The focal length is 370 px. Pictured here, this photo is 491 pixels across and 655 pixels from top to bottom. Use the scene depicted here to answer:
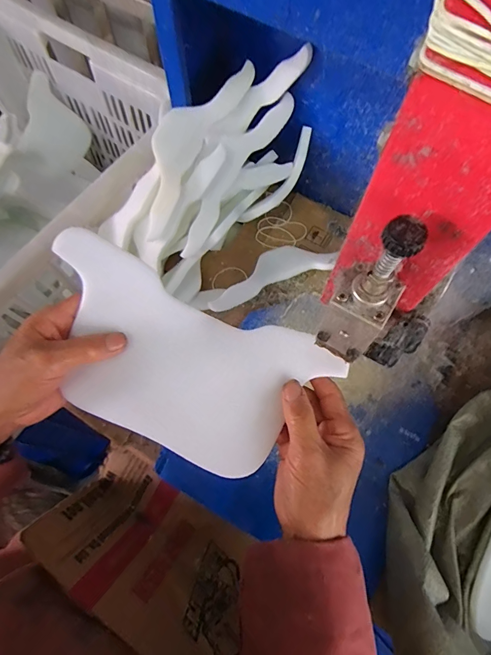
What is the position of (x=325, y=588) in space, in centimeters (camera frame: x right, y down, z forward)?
(5.7, 18.4, 26.3)

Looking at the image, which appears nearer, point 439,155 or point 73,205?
point 439,155

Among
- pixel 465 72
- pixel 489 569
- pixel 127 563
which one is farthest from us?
pixel 127 563

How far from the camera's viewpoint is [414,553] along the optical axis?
1.251 feet

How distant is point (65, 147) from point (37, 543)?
74.9cm

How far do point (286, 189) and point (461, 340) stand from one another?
0.343 m

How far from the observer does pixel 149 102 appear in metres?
0.639

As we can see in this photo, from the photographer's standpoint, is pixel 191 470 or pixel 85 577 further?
pixel 191 470

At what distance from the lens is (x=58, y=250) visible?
11.53 inches

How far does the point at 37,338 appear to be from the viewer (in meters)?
0.296

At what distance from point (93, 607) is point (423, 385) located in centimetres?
47.1

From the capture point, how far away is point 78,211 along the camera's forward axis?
1.651 feet

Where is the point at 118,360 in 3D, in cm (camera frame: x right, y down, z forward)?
(-10.9, 2.9, 32.0)

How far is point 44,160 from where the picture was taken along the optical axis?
2.539 ft

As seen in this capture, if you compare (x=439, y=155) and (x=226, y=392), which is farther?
(x=226, y=392)

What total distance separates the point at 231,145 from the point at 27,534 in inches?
20.47

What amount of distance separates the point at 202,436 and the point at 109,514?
0.275m

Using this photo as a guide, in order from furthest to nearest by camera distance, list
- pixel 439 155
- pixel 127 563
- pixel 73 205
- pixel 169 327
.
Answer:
pixel 73 205 → pixel 127 563 → pixel 169 327 → pixel 439 155

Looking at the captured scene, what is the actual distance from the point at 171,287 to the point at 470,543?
1.559ft

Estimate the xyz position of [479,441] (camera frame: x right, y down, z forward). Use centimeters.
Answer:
(27.8, 13.5, 44.0)

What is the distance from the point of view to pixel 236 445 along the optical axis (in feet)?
1.015

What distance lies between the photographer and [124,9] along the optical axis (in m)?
0.615

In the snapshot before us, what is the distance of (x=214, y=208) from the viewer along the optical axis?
506mm
